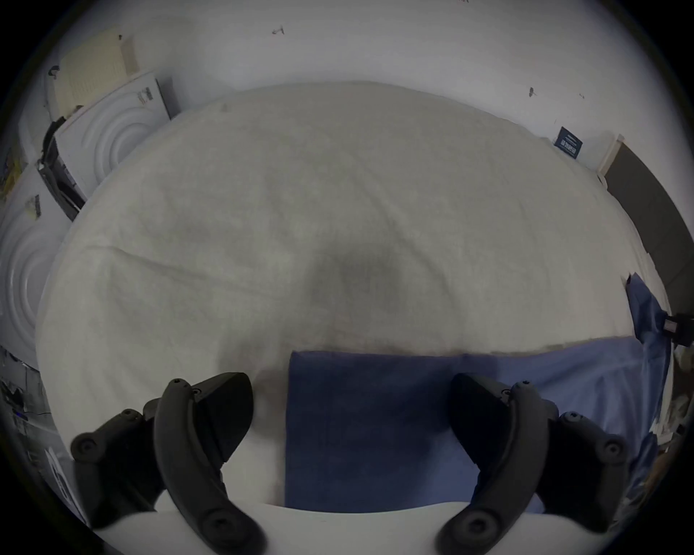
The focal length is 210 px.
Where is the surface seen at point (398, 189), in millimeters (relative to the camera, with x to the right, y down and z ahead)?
(41, -71, 150)

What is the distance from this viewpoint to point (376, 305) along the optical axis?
105 millimetres

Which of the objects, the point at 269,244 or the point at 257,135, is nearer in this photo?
the point at 269,244

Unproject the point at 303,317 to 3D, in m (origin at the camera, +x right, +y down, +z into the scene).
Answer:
(-0.022, 0.020, 0.102)

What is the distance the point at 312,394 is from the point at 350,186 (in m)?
0.14

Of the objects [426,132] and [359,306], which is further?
[426,132]

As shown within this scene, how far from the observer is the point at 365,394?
8.5 centimetres

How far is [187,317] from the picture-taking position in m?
0.10

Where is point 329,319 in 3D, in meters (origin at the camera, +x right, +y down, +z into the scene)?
(-0.009, 0.021, 0.102)

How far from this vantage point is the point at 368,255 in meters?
0.12

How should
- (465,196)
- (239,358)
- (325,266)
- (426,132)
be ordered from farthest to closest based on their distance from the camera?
(426,132) > (465,196) > (325,266) > (239,358)

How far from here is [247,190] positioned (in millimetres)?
151

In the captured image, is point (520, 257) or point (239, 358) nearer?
point (239, 358)

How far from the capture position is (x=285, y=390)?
8.6 cm

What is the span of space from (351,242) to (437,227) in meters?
0.06

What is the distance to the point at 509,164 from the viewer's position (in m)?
0.20

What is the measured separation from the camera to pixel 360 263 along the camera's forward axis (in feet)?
0.38

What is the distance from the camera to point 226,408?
0.06 metres

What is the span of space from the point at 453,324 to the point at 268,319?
99mm

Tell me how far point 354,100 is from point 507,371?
1.475 ft

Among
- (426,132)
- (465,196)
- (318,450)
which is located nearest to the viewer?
(318,450)

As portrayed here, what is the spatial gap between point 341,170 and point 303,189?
40mm

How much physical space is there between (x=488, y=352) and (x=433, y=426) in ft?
0.16
